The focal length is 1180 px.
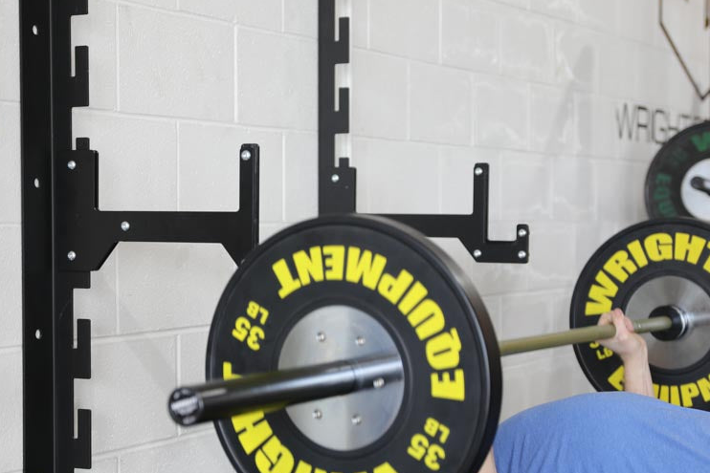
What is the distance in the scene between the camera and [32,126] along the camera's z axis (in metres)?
1.56

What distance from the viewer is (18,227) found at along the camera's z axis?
1.56 metres

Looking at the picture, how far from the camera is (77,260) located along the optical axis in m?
1.57

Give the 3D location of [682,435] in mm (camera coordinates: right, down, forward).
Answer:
(468, 285, 1702)

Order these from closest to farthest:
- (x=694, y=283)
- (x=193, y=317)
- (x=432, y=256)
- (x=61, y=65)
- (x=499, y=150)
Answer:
(x=432, y=256)
(x=61, y=65)
(x=193, y=317)
(x=694, y=283)
(x=499, y=150)

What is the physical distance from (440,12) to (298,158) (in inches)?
23.2

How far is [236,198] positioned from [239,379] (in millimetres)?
1045

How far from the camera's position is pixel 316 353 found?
1.13m

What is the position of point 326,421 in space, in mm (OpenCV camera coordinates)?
(-27, 175, 1105)

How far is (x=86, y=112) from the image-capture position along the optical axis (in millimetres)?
1655

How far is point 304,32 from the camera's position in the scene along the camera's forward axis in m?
2.14

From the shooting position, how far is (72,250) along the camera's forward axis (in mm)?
1581

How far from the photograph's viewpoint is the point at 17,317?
156cm

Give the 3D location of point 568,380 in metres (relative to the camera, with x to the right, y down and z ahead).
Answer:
(0.55, 0.37, 3.05)

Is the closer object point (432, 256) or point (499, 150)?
point (432, 256)

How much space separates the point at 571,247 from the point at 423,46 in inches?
33.0

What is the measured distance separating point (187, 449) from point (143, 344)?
209 mm

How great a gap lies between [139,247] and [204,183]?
0.19 m

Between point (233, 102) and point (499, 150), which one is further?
point (499, 150)

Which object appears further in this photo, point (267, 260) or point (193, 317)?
point (193, 317)

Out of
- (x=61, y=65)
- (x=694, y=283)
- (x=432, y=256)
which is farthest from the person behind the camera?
(x=694, y=283)

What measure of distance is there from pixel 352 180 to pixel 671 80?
5.99 feet

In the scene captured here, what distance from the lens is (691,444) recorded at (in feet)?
5.54
